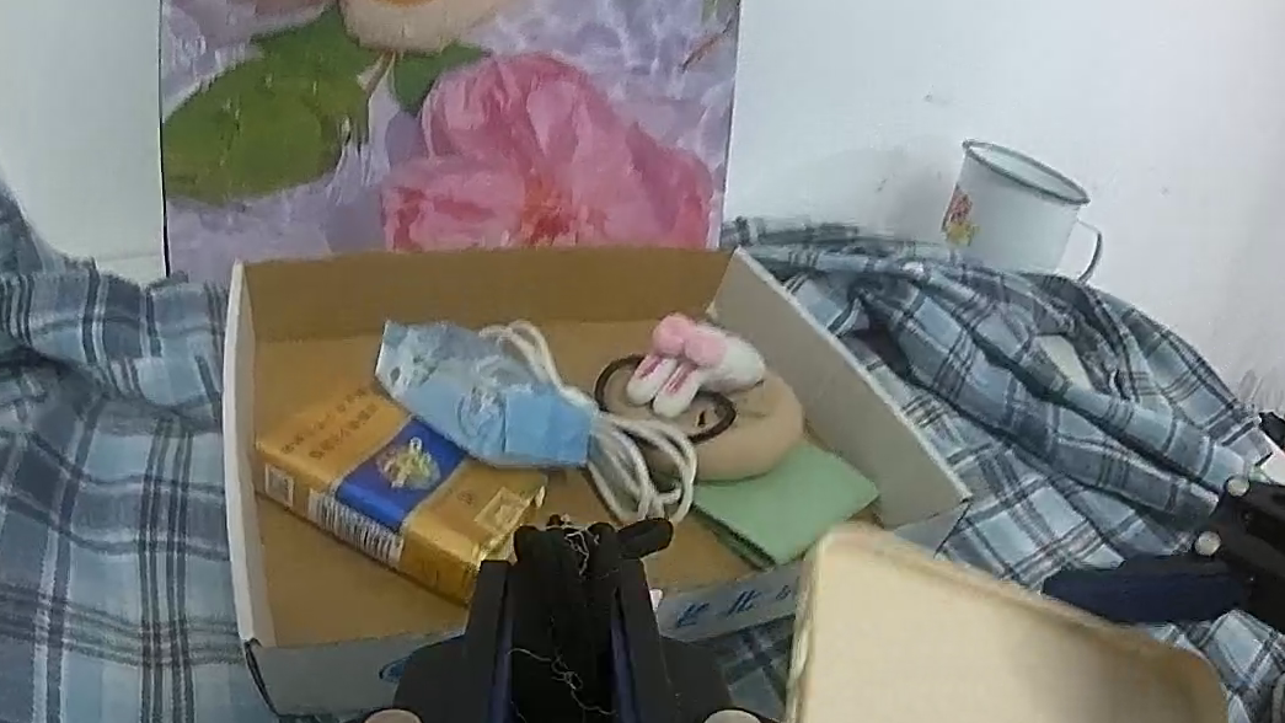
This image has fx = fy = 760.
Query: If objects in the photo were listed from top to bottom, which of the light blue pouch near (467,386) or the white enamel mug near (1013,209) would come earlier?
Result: the white enamel mug
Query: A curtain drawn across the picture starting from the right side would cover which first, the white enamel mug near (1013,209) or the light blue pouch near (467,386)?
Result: the white enamel mug
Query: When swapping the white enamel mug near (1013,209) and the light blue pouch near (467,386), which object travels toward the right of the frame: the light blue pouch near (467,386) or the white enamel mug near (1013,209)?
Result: the light blue pouch
